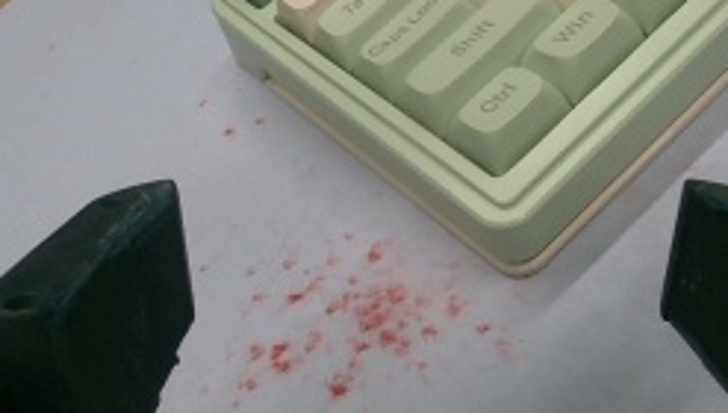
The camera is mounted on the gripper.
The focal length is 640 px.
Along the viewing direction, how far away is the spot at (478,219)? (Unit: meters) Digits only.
0.135

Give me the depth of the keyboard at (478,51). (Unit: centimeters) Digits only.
14.7

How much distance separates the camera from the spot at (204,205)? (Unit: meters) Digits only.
0.205

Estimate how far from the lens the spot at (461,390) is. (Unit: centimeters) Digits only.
13.5

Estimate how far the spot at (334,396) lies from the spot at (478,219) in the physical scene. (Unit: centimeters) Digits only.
5.4

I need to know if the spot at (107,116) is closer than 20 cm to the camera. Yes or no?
no

